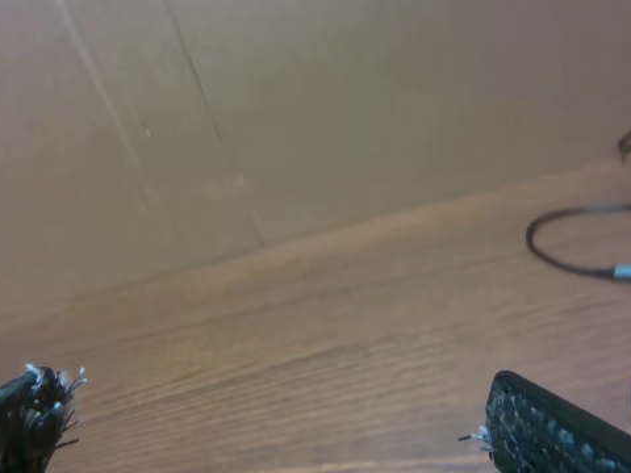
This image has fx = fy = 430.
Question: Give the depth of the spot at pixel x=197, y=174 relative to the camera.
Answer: 61.1 centimetres

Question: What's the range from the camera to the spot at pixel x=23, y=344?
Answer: 62.5 centimetres

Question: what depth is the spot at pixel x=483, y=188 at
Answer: 59.3 centimetres

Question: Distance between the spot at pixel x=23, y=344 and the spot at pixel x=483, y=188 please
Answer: 71.9 centimetres

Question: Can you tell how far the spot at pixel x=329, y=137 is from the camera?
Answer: 57.6 centimetres

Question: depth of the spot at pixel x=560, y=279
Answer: 38.8 centimetres

